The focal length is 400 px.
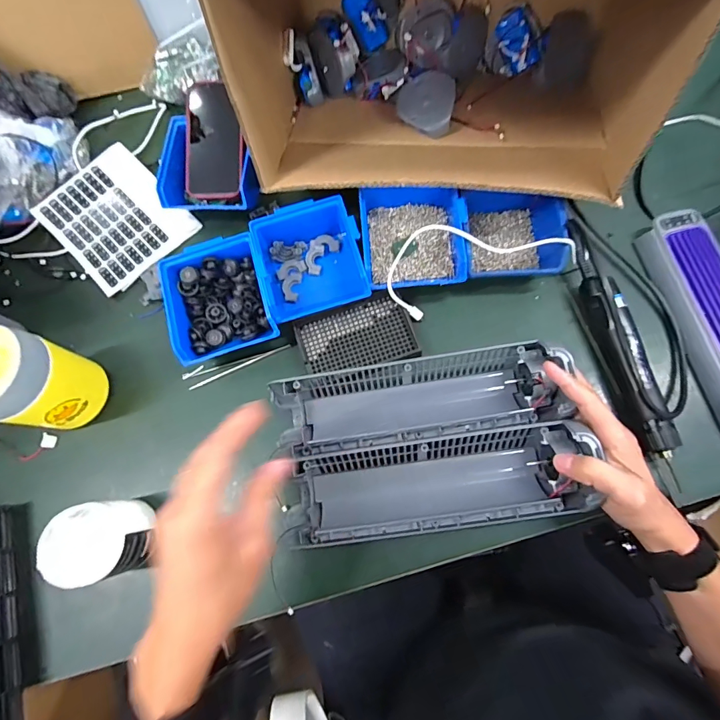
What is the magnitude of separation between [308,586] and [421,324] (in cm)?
31.2

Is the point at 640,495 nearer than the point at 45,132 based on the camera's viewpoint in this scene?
Yes

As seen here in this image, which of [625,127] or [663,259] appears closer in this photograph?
[625,127]

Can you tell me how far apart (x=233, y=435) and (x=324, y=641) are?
1.287 ft

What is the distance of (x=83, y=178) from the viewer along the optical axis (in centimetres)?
57.6

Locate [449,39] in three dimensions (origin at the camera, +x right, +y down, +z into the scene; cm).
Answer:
(12.1, -43.2, 53.5)

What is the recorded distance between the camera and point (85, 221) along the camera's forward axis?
572mm

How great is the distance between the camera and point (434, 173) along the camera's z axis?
19.88 inches

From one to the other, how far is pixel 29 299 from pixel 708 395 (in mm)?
867

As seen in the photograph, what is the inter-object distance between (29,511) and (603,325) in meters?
0.699

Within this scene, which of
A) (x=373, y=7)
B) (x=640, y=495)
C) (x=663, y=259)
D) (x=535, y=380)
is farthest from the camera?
(x=373, y=7)

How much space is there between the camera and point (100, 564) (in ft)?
1.271

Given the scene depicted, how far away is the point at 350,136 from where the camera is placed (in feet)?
1.694

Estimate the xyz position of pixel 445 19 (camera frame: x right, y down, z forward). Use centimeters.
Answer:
(11.5, -45.6, 53.1)

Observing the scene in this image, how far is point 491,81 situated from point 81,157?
622 millimetres

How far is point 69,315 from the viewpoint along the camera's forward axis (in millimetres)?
549

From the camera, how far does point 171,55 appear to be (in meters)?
0.605

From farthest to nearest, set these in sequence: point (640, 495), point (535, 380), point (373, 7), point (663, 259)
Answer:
point (373, 7) → point (663, 259) → point (535, 380) → point (640, 495)

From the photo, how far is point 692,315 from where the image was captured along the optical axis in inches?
17.78

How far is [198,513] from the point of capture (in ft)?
0.866

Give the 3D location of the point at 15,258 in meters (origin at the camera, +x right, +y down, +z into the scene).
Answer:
(-0.488, -0.143, 0.562)

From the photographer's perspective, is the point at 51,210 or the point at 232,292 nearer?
the point at 232,292

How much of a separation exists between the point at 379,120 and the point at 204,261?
30.4cm
